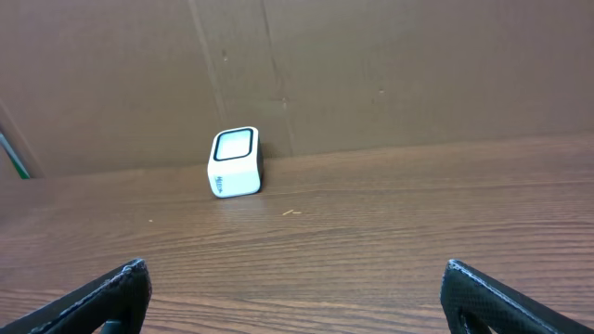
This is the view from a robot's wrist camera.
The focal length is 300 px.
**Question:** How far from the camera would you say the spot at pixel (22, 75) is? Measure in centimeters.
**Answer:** 74.0

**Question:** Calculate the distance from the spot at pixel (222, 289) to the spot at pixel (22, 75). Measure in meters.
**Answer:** 0.798

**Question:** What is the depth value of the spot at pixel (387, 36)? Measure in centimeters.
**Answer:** 52.2

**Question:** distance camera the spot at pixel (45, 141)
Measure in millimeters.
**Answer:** 826

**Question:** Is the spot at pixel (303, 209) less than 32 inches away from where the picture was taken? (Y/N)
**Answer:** Y

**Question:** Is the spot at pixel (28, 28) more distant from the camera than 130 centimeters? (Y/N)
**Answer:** N

